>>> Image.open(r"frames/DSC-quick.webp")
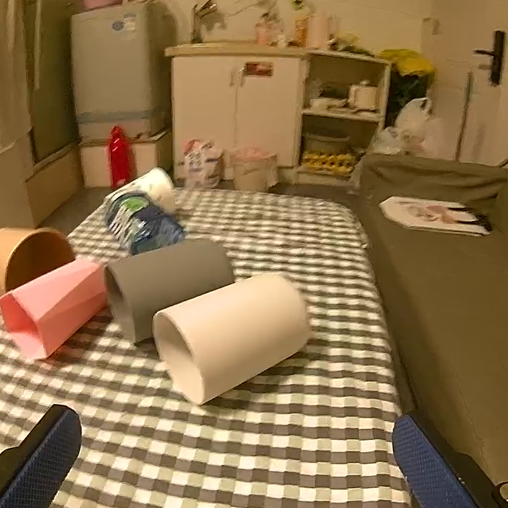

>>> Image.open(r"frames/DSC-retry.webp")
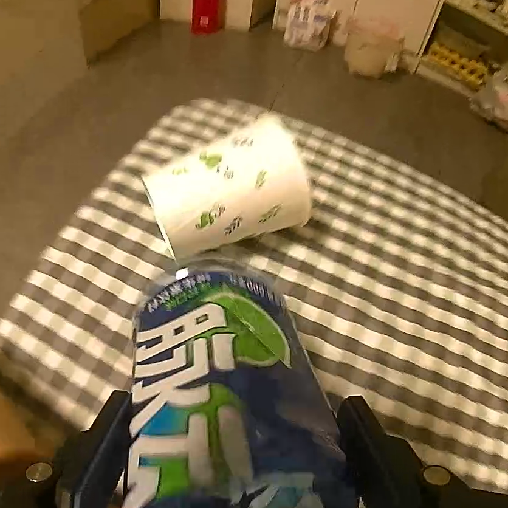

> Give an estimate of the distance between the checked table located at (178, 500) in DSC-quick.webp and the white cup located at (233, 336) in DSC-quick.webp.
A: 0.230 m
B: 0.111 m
B
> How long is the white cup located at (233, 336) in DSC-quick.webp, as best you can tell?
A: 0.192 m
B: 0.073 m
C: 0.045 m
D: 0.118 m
D
